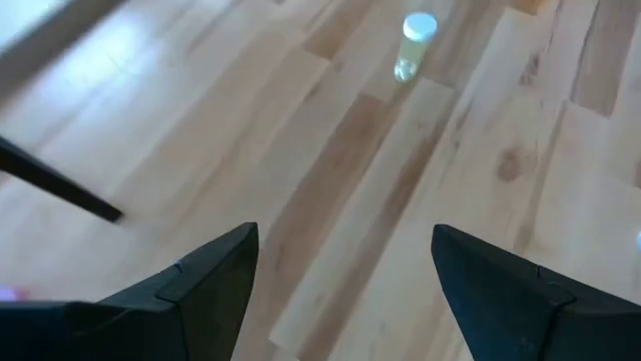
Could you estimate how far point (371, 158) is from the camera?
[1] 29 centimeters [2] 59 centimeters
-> [1]
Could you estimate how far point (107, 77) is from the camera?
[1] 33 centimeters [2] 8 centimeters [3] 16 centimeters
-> [1]
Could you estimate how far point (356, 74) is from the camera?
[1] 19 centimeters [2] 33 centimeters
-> [2]
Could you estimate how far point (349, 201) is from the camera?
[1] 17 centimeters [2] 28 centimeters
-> [2]
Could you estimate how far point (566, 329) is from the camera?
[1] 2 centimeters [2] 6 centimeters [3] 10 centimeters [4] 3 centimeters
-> [2]
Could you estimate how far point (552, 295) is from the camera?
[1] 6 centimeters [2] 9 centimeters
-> [1]
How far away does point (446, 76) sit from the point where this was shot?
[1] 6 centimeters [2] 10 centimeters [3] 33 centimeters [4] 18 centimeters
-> [3]
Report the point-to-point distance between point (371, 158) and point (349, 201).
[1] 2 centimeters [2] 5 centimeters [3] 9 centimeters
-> [2]
